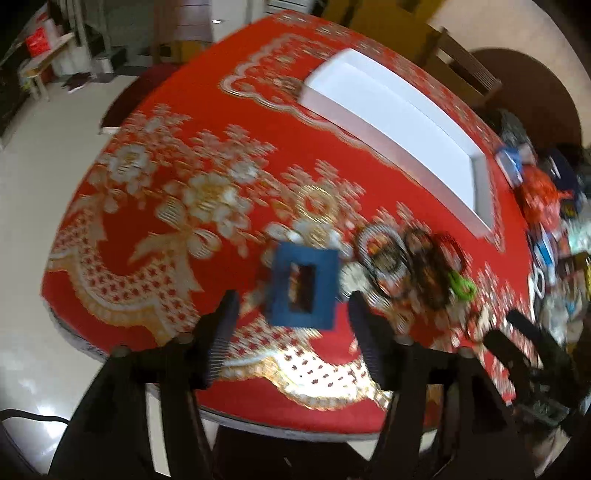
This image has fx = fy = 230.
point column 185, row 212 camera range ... 7.1 inches
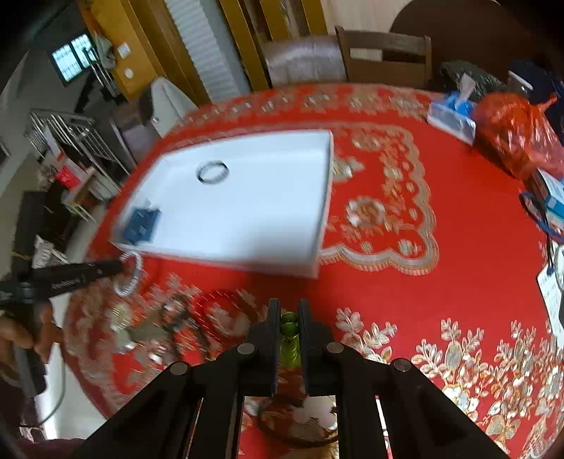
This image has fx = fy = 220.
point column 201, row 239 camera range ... 10.4 inches
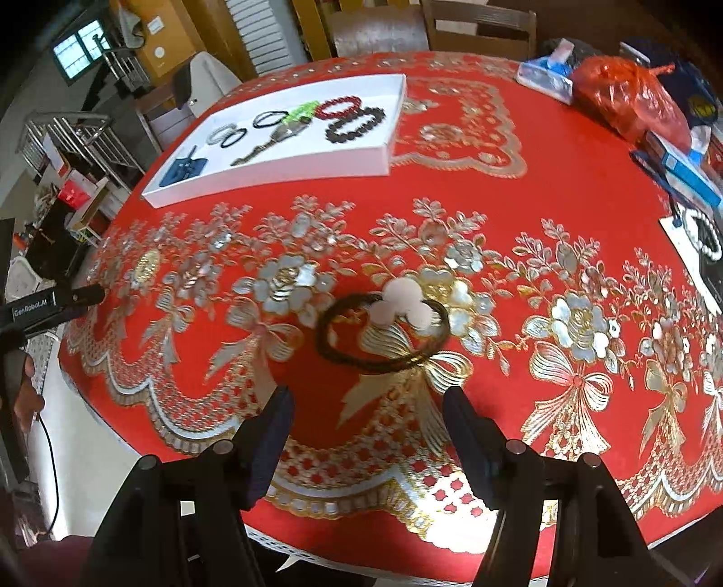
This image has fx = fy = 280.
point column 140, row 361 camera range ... 7.6 inches
